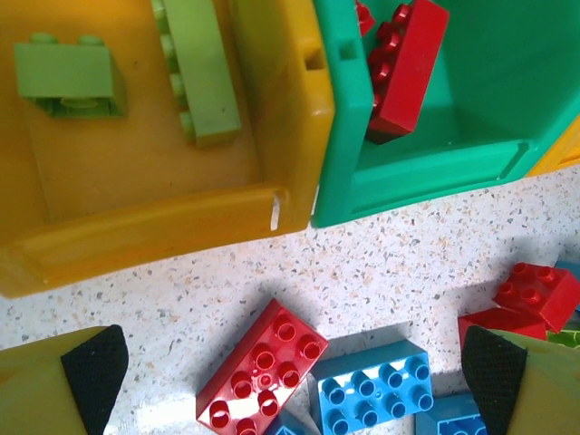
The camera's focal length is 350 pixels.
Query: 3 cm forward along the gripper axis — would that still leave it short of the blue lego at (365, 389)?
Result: Yes.
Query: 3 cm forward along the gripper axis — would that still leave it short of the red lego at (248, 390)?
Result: Yes.
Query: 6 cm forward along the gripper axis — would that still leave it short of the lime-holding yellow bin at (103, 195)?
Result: Yes.
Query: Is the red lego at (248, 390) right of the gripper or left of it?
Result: Left.
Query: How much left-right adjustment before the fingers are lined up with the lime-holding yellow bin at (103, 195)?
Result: Left: 8.8 cm.
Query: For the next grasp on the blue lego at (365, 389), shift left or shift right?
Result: Right.
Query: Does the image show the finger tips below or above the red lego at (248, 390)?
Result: Above.
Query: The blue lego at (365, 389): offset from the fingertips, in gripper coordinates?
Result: Right: 3.6 cm, down: 8.5 cm and forward: 5.1 cm.
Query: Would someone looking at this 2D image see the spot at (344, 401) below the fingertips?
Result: Yes.
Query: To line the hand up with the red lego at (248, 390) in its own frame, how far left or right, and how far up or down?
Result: Left: 2.1 cm and down: 7.2 cm.
